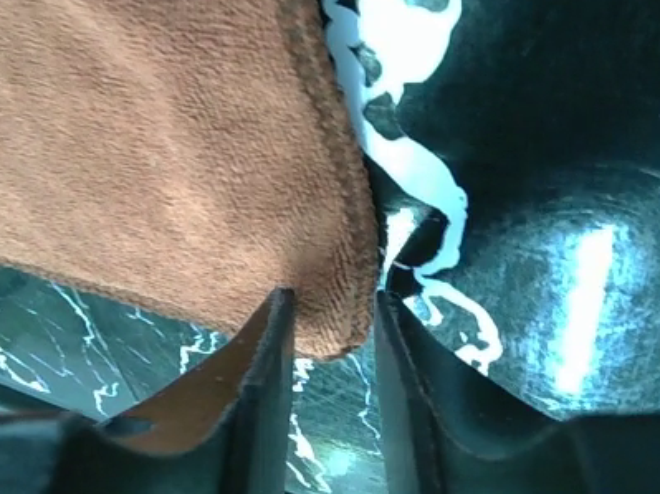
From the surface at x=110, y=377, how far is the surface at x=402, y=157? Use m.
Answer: Around 0.187 m, point to point.
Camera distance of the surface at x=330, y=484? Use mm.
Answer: The camera is 246 mm from the surface at x=330, y=484.
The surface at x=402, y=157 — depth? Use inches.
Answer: Somewhere near 4.8 in.
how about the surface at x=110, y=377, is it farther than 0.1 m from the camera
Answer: yes
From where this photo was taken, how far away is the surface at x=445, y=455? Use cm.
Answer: Around 6.2 cm.
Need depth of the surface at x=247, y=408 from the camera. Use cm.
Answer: The surface at x=247, y=408 sits about 8.4 cm away.
